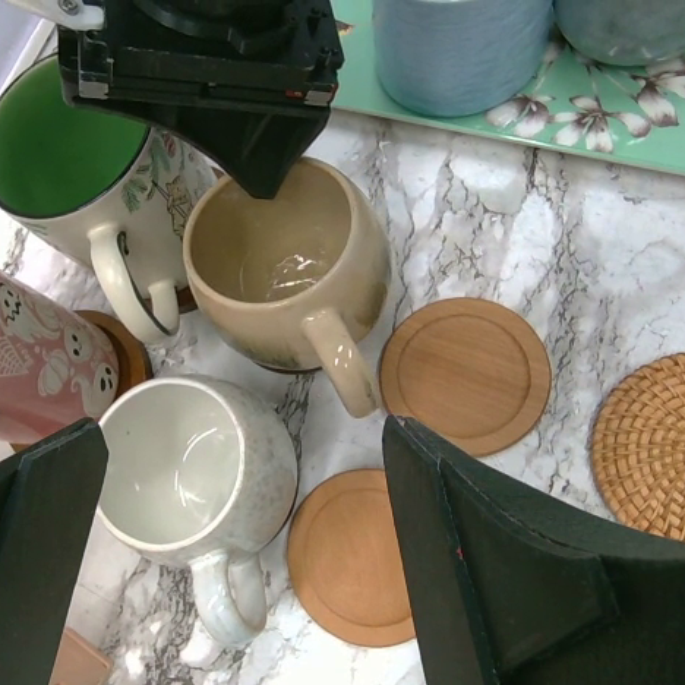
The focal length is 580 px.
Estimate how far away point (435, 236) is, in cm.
34.6
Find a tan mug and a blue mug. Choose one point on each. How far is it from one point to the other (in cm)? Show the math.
Tan mug: at (289, 271), depth ≈ 34.2 cm
Blue mug: at (451, 57), depth ≈ 31.3 cm
Difference across the image ≈ 14.4 cm
Depth difference = 34.2 − 31.3 = 2.9 cm
Straight-line distance = √(difference across the image² + depth difference²) = √(14.4² + 2.9²) = 14.7 cm
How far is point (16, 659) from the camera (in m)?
0.10
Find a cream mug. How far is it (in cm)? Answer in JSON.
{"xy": [201, 474], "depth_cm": 33.1}
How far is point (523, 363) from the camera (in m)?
0.31
